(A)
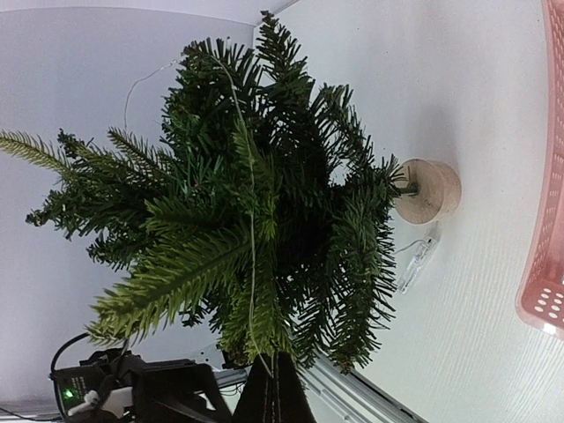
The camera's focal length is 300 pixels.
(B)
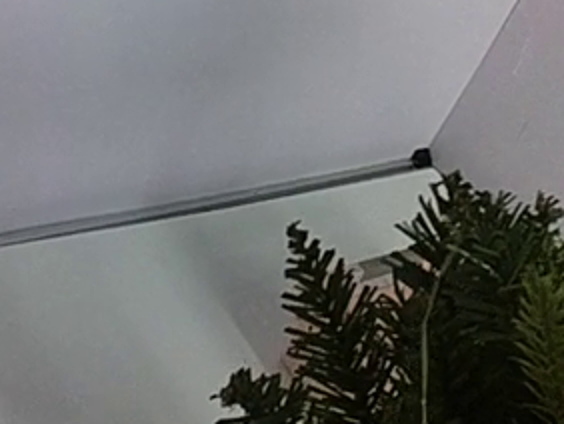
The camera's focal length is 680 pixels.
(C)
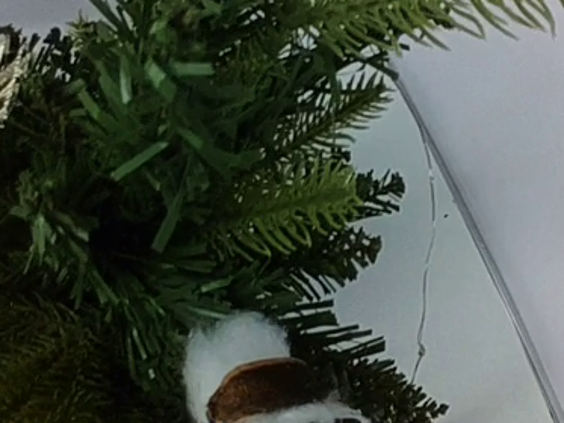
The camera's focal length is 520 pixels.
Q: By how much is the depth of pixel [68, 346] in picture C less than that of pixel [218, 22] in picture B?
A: 385 millimetres
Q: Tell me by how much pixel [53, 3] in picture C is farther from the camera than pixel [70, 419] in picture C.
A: around 425 millimetres
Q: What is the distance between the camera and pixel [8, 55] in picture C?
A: around 141 millimetres
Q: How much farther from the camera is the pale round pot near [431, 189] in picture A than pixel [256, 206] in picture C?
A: 175 millimetres
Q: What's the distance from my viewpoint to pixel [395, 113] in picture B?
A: around 806 millimetres
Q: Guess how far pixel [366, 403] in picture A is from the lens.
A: around 447 millimetres
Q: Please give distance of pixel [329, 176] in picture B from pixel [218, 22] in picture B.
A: around 316 millimetres
